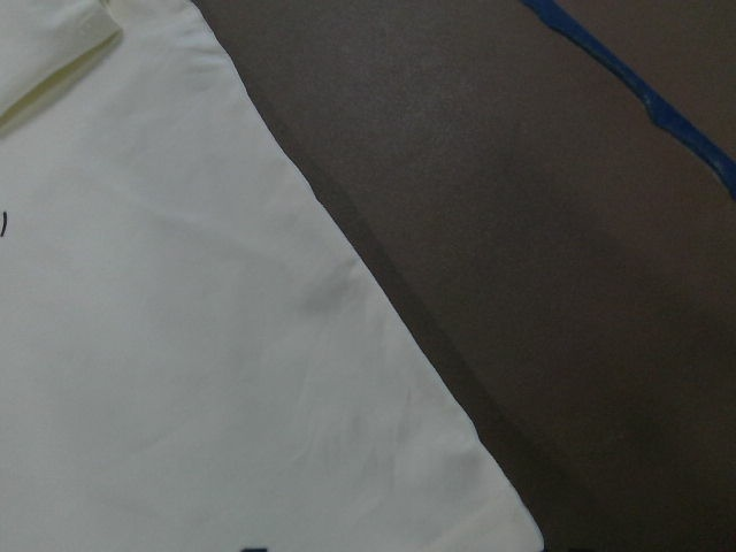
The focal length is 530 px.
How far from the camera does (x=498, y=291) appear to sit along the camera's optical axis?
0.205m

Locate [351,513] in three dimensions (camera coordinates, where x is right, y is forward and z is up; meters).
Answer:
(-0.007, 0.194, -0.087)

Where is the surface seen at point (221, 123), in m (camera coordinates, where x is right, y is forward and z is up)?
(-0.075, 0.268, 0.076)

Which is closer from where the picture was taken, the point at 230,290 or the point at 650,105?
the point at 650,105

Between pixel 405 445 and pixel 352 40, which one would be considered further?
pixel 352 40

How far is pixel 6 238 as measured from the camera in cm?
29.1

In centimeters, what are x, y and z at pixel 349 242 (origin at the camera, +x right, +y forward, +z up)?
(-0.9, 22.6, 1.4)

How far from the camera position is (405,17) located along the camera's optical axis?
25.6cm

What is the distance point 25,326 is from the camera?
26.8 cm

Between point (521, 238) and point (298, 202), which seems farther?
point (298, 202)

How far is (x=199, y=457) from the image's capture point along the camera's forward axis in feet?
0.720

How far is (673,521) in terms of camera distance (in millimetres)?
167

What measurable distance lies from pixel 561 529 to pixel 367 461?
0.070 meters

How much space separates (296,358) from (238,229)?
68 mm

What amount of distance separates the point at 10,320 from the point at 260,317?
14.4 centimetres

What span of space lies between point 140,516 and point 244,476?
0.164 feet

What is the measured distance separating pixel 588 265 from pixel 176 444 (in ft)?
0.594

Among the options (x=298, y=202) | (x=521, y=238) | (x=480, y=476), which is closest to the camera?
(x=480, y=476)

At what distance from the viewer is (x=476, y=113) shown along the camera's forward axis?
22.9cm

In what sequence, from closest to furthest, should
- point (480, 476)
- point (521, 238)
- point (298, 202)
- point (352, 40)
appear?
point (480, 476) → point (521, 238) → point (298, 202) → point (352, 40)

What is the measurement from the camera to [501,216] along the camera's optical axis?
213 millimetres

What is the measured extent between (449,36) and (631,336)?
154 millimetres

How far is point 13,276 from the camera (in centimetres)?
28.0
